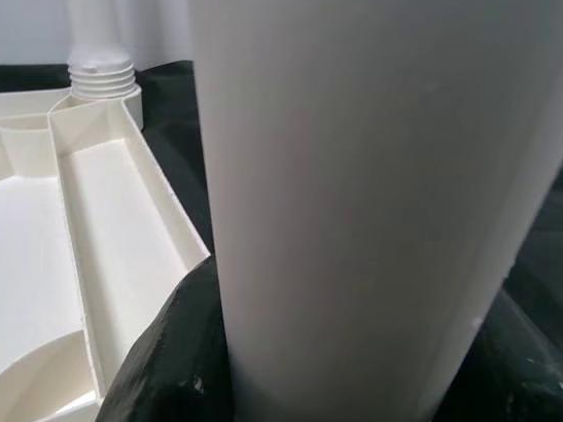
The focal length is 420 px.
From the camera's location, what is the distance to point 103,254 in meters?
0.233

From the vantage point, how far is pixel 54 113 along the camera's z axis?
36.8 centimetres

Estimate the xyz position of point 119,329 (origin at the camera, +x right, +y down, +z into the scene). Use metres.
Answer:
(-0.071, 0.053, 0.184)

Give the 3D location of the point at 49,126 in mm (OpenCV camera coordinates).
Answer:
(-200, -73, 363)

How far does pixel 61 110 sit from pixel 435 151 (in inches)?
15.64

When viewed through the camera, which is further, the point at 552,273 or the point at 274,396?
the point at 552,273

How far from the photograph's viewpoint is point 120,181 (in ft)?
1.026

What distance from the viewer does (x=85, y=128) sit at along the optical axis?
0.372 m

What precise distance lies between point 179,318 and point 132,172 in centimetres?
28.4

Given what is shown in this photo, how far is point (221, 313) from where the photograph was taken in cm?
6.3

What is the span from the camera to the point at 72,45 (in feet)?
1.233

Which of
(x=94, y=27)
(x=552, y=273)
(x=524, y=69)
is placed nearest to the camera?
(x=524, y=69)

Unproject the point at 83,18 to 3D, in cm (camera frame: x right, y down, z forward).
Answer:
(-17.3, -16.9, 36.9)

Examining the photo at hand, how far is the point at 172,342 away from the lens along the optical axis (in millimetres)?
59

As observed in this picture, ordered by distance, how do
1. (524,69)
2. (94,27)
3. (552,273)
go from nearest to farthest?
1. (524,69)
2. (552,273)
3. (94,27)

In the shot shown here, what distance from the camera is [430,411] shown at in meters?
0.061

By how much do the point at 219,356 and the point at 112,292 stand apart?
16.6 centimetres

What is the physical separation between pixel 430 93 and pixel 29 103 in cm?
42.7

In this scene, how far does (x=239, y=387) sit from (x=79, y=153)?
343 mm

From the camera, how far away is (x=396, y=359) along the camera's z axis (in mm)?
53

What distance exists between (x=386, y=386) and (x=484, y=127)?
0.035m

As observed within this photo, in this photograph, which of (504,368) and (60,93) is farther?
(60,93)
